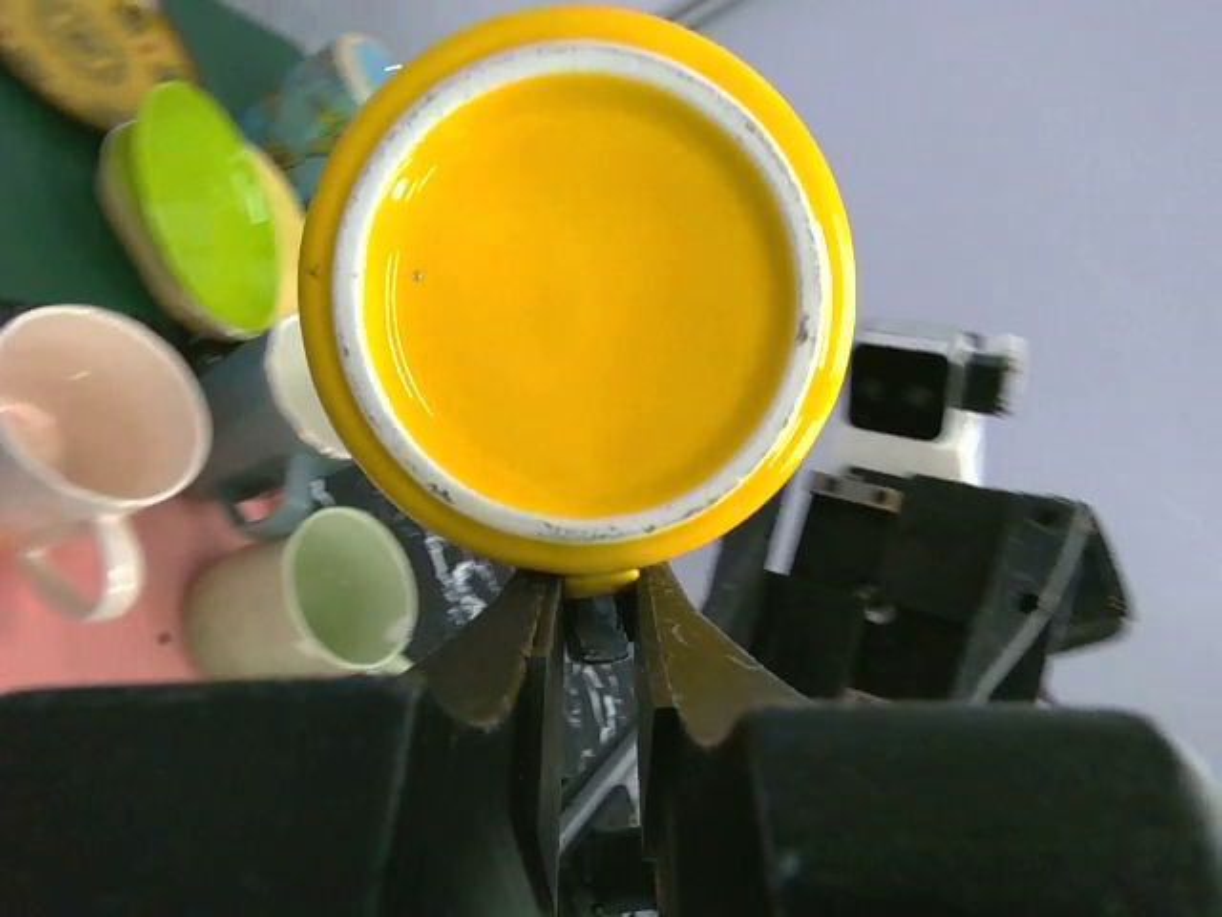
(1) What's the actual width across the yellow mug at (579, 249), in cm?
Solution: 7.9 cm
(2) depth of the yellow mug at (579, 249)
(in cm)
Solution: 10.6 cm
